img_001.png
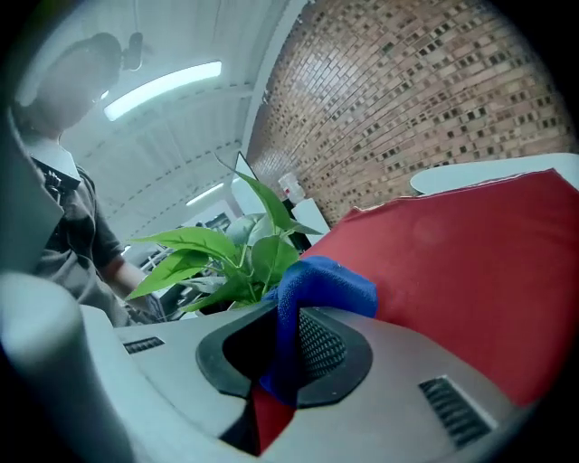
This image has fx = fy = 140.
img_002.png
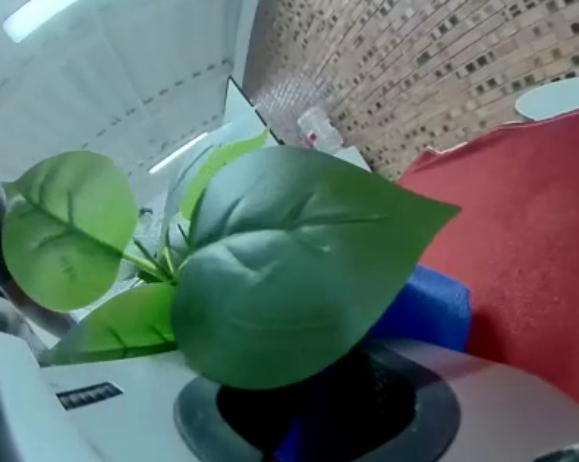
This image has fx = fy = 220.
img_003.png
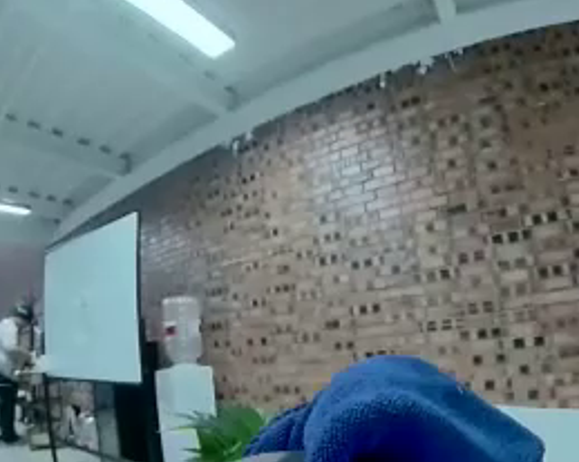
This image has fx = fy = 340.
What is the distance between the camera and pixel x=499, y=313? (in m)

1.48

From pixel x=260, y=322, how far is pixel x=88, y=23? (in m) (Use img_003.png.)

2.41

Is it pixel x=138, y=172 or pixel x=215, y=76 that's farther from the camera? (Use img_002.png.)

pixel x=138, y=172

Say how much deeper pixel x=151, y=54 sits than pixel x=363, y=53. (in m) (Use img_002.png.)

0.79

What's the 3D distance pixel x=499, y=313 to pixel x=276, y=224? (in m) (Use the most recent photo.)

1.56

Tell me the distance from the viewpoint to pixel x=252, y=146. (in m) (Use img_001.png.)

2.83

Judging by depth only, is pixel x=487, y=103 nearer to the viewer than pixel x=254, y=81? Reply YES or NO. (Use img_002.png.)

YES

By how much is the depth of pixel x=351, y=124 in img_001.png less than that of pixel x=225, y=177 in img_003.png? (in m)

1.77

